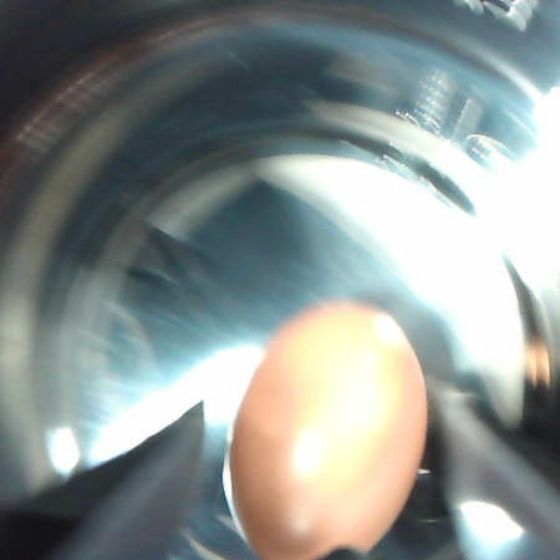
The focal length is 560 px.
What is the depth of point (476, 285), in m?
0.169
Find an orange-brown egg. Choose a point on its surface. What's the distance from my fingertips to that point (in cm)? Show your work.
Where the fingertips would meet: at (337, 405), depth ≈ 13.4 cm
Orange-brown egg: at (329, 436), depth ≈ 12.8 cm
Ahead = object depth - fingertip depth = 12.8 - 13.4 = -0.6 cm
Right of the fingertips ≈ -0.2 cm
Down from the fingertips ≈ 0.6 cm
Distance = sqrt(ahead^2 + right^2 + down^2) = sqrt((-0.6)^2 + (-0.2)^2 + 0.6^2) = 0.9 cm
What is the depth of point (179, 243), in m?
0.188
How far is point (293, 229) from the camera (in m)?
0.192
